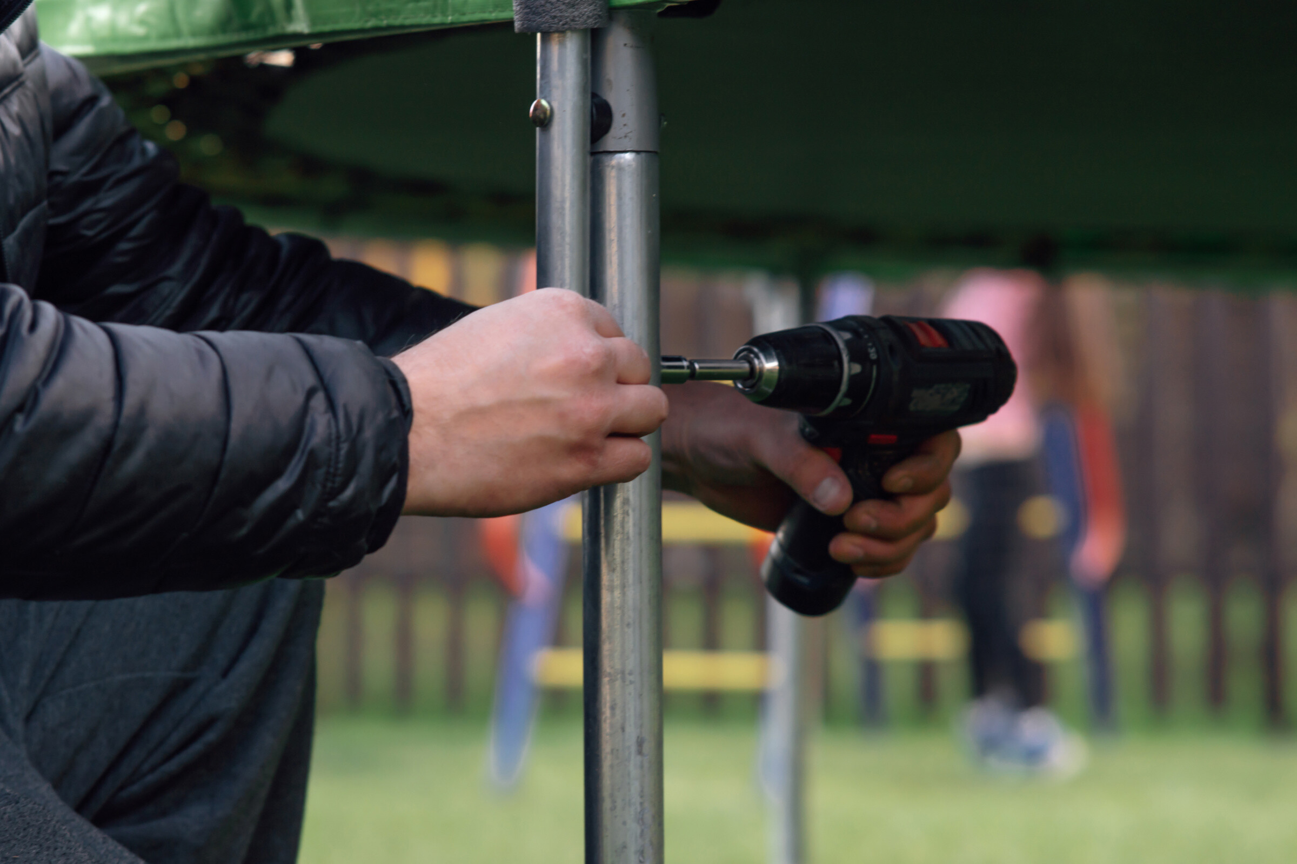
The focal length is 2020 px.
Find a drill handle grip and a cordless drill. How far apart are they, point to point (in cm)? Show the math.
Drill handle grip: at (815, 531), depth: about 145.6 cm
Cordless drill: at (859, 416), depth: about 132.9 cm
Difference in the image plane: about 8.3 cm
Depth difference = 145.6 - 132.9 = 12.7 cm
Total distance = sqrt(difference in the image plane^2 + depth difference^2) = sqrt(8.3^2 + 12.7^2) = 15.2 cm
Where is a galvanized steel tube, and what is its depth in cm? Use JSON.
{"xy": [563, 160], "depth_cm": 114.8}
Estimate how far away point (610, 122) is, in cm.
117.0
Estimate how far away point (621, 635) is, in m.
1.161
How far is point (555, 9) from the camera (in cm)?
113.1
